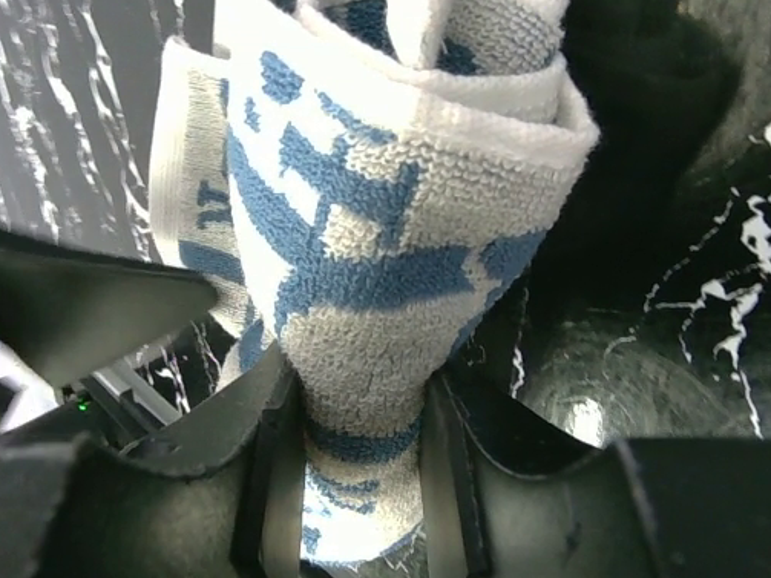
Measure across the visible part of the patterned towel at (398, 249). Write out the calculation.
Actual size ≈ 5.2 cm
Endpoints: (236, 247), (533, 252)
Size in pixels = √((533 − 236)² + (252 − 247)²) = 297 px
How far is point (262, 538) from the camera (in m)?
0.071
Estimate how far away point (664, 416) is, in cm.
12.7
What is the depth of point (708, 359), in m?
0.116
